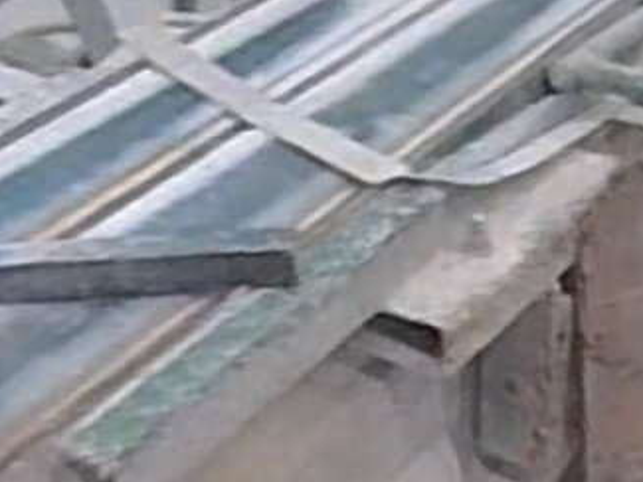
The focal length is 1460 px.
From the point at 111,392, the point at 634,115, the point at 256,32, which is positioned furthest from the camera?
the point at 256,32

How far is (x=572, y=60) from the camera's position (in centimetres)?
127.4

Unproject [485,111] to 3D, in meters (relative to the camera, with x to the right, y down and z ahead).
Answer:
(0.137, -0.108, 1.211)

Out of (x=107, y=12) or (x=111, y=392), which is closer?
(x=111, y=392)

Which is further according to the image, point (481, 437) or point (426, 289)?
point (481, 437)

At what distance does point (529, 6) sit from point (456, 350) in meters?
0.423

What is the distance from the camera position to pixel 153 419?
91.1 centimetres

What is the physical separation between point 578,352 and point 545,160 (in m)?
0.166

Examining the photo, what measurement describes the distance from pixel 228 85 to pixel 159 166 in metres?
0.129

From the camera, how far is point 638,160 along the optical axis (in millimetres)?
1168

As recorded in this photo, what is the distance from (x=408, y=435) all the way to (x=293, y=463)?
136 millimetres

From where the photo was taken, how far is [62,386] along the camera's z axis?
978 mm

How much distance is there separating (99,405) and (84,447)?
31mm

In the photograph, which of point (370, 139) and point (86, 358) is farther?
point (370, 139)

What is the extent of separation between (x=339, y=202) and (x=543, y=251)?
0.564 feet

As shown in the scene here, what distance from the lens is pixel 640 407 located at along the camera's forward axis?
1258 millimetres

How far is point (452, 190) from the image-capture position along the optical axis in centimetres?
115.8

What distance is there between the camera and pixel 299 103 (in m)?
1.231

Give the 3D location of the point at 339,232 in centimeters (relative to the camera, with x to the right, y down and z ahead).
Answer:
(1.3, -0.6, 105.9)

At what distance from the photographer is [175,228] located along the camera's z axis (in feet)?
3.572

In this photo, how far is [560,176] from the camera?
3.910 ft

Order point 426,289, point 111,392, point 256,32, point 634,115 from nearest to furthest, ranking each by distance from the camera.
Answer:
point 111,392, point 426,289, point 634,115, point 256,32

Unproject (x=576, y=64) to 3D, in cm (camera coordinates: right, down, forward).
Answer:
(22.4, -15.6, 127.2)
